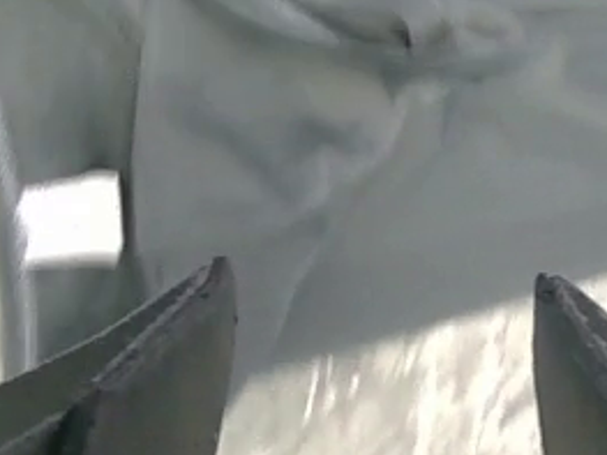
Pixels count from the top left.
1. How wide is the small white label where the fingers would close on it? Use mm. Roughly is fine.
32
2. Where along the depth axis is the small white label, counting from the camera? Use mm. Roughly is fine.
298
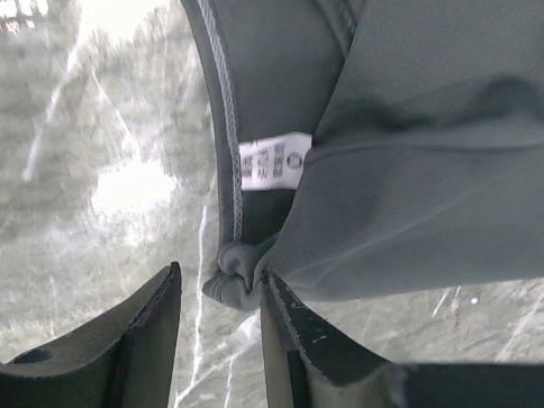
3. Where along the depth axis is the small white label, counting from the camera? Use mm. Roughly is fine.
190
